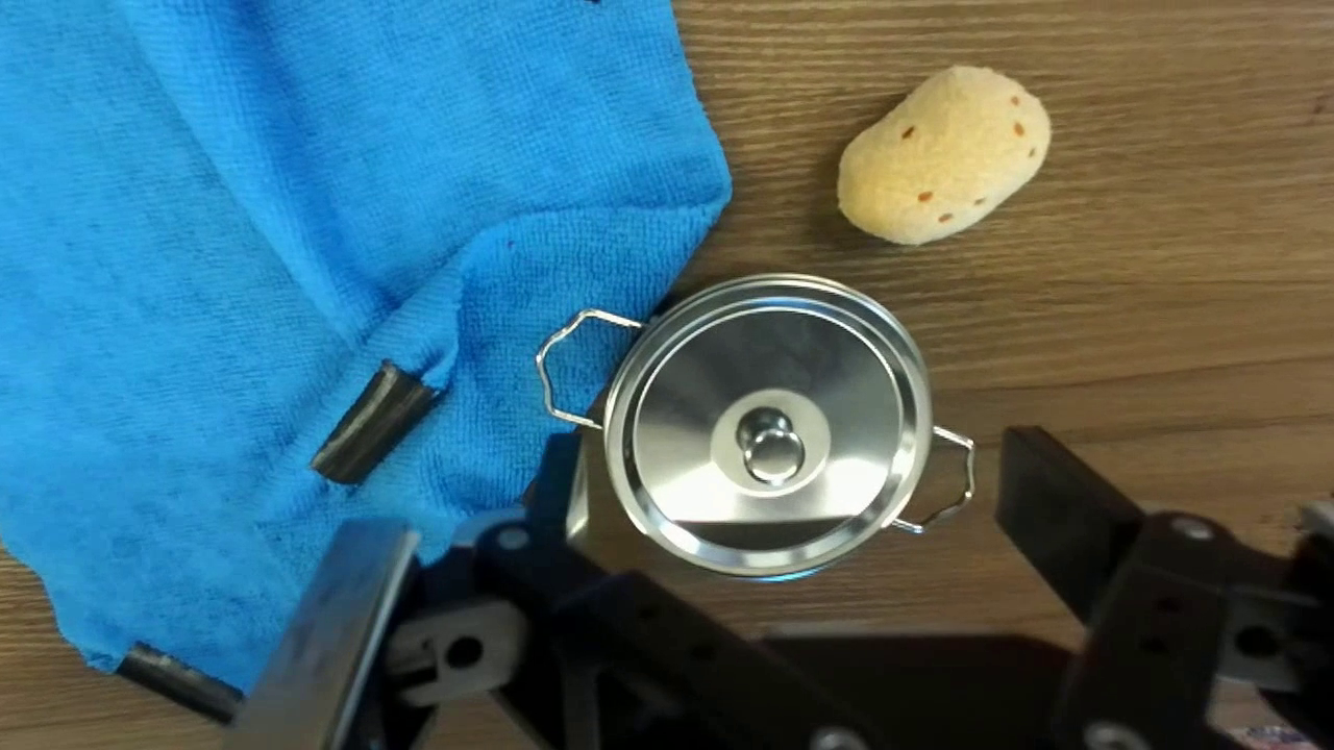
The tan potato is approximately 39 millimetres in width.
The actual distance between the tan potato seen at (943,156) and the blue cloth seen at (396,229) is close to 159 millimetres.
